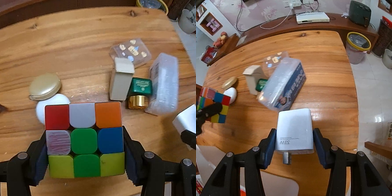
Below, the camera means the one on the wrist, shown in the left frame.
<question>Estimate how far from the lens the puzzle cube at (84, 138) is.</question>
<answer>Depth: 7.9 cm.</answer>
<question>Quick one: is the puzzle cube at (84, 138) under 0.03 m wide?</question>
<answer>yes</answer>
